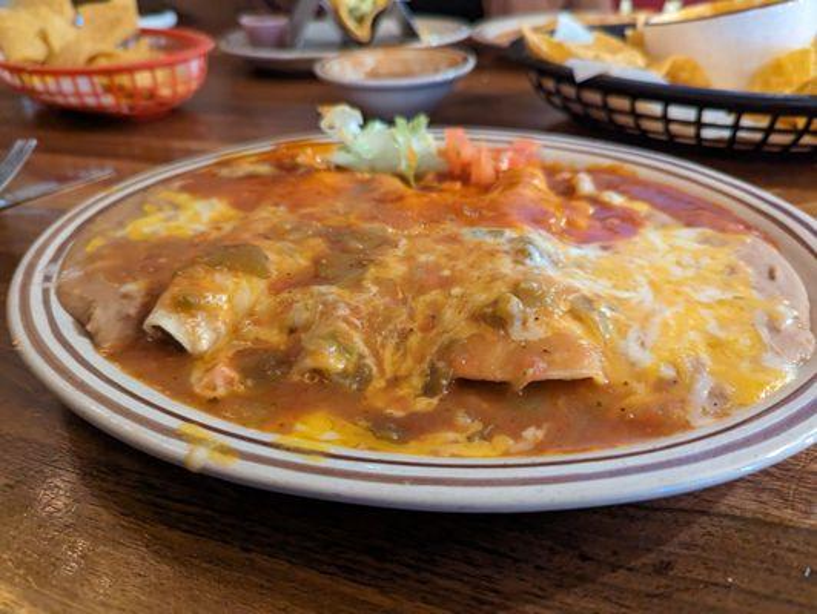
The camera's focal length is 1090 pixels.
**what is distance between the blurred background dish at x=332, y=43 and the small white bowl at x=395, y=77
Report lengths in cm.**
About 19.5 cm.

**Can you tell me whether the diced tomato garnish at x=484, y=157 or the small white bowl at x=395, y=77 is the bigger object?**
The small white bowl.

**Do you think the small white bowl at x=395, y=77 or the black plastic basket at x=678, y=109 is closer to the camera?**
The black plastic basket.

